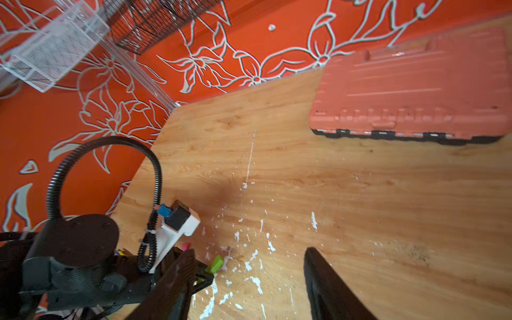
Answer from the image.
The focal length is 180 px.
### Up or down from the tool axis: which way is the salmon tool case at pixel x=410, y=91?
In the gripper's own frame, the vertical direction toward the salmon tool case at pixel x=410, y=91 is up.

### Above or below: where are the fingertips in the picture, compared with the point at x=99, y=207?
The fingertips appear below the point at x=99, y=207 in the picture.

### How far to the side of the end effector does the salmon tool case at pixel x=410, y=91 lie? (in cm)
Taken left-right from the claw, the salmon tool case at pixel x=410, y=91 is located 26.1 centimetres right.

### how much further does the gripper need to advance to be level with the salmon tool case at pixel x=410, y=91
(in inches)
In the pointing direction, the distance still to close between the jaws and the salmon tool case at pixel x=410, y=91 is 9.8 inches.

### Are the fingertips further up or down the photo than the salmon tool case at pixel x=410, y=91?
The fingertips are further down in the photo.

